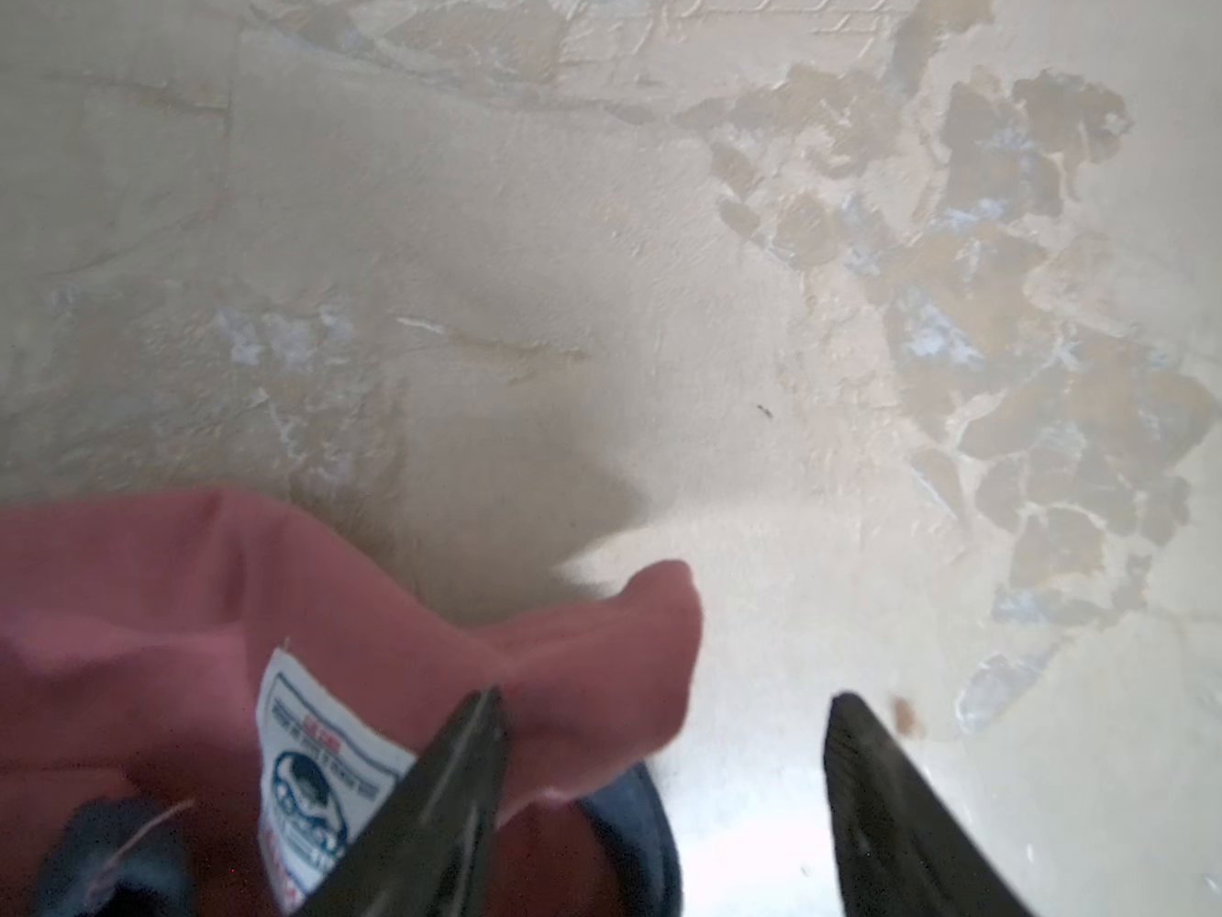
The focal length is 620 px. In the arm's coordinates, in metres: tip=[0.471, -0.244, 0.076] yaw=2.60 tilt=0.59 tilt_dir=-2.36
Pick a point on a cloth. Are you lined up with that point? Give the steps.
Cloth: at (46, 650)
Going straight down, the gripper lands at: (642, 687)
Offset right in the image: about -0.116 m
Offset up in the image: about 0.003 m
Image right, in the arm's axes = (cos(yaw), sin(yaw)) = (cos(2.60), sin(2.60)) = (-0.857, 0.516)
Image up, in the arm's axes = (-sin(yaw), cos(yaw)) = (-0.516, -0.857)
Move = offset right * image right + offset up * image up = -0.116 * (-0.857, 0.516) + 0.003 * (-0.516, -0.857) = (0.098, -0.062) m
Goal = tip + move = (0.471, -0.244) + (0.098, -0.062) = (0.569, -0.306) m
Length of the move = sqrt(0.098^2 + (-0.062)^2) = 0.116 m
Lined up (within 0.02 m)? 0.116 >= 0.02, so no
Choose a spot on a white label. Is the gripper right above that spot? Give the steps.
White label: at (333, 768)
Going straight down, the gripper lands at: (642, 687)
Offset right in the image: about -0.052 m
Offset up in the image: about -0.010 m
Image right, in the arm's axes = (cos(yaw), sin(yaw)) = (cos(2.60), sin(2.60)) = (-0.857, 0.516)
Image up, in the arm's axes = (-sin(yaw), cos(yaw)) = (-0.516, -0.857)
Move = offset right * image right + offset up * image up = -0.052 * (-0.857, 0.516) + (-0.010) * (-0.516, -0.857) = (0.050, -0.018) m
Goal = tip + move = (0.471, -0.244) + (0.050, -0.018) = (0.521, -0.262) m
Length of the move = sqrt(0.050^2 + (-0.018)^2) = 0.053 m
Lined up (within 0.02 m)? 0.053 >= 0.02, so no
